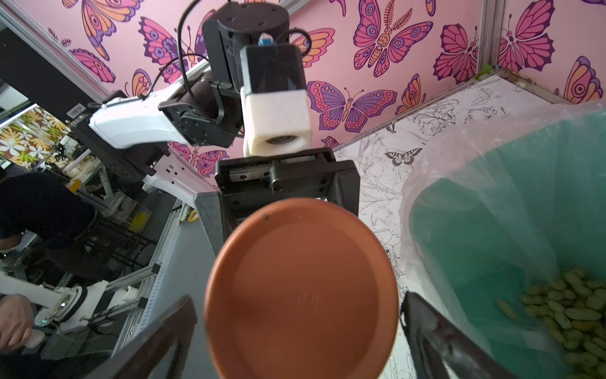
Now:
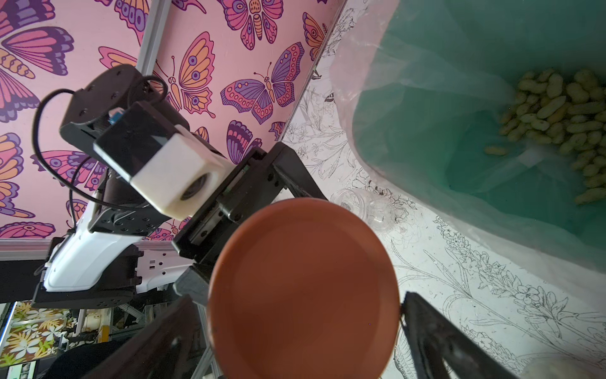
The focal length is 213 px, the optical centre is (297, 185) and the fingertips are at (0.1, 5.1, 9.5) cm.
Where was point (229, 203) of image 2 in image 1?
[280, 172]
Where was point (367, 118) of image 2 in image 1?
[432, 201]
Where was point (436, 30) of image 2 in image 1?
[535, 179]
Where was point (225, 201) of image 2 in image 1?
[278, 168]
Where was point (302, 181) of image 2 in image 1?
[348, 204]
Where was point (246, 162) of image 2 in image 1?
[315, 154]
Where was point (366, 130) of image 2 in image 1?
[425, 209]
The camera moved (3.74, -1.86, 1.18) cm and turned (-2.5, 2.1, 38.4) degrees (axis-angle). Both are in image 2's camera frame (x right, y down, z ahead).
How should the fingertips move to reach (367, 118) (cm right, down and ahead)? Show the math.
In image 1: (432, 201)
Lens distortion: small
Without the rotation = (432, 201) rotated by (2.5, -2.1, -38.4) degrees = (401, 109)
Disparity in x = 401 - 367 = 34 px
Pixels from centre = 401 - 297 = 104 px
Depth = (focal length · move right - pixels from centre · move ahead) / disparity = (213 · 3.74 - 104 · 1.18) / 34 = (796.62 - 122.72) / 34 = 673.9 / 34 = 19.8 cm
Right of the camera ≈ 6.5 cm
Down from the camera ≈ -5.8 cm
From the fingertips = (right, down, depth) - fingertips = (6.5, -5.8, 19.8) - (0.1, 5.1, 9.5) = (6.4, -10.9, 10.3) cm
Would the fingertips close on that exact spot? no
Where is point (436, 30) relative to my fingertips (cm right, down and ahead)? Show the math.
In image 1: (535, 179)
Lens distortion: small
Without the rotation = (535, 179) rotated by (2.5, -2.1, -38.4) degrees = (466, 29)
Disparity in x = 466 - 436 = 30 px
Pixels from centre = 466 - 297 = 169 px
Depth = (focal length · move right - pixels from centre · move ahead) / disparity = (213 · 3.74 - 169 · 1.18) / 30 = (796.62 - 199.42) / 30 = 597.2 / 30 = 19.9 cm
Right of the camera ≈ 13.0 cm
Down from the camera ≈ -13.6 cm
From the fingertips = (right, down, depth) - fingertips = (13.0, -13.6, 19.9) - (0.1, 5.1, 9.5) = (12.9, -18.7, 10.4) cm
Would the fingertips close on that exact spot? no
